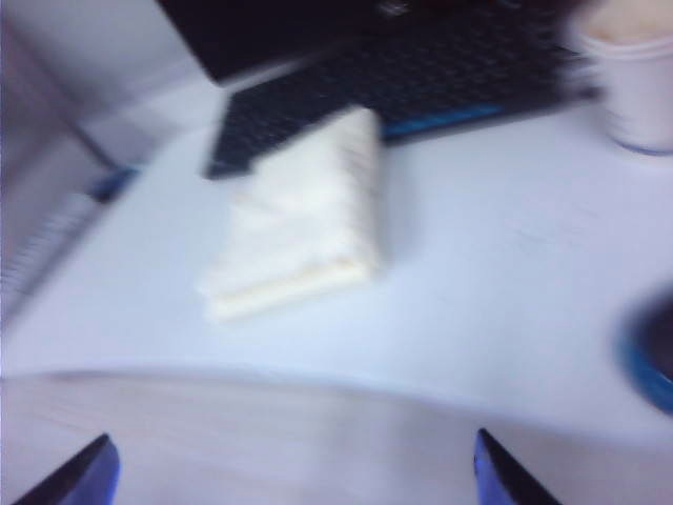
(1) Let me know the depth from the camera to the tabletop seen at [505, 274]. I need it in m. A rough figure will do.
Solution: 0.31 m
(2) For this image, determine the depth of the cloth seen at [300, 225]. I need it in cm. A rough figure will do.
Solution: 40 cm
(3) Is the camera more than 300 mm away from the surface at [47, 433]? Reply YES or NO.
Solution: YES
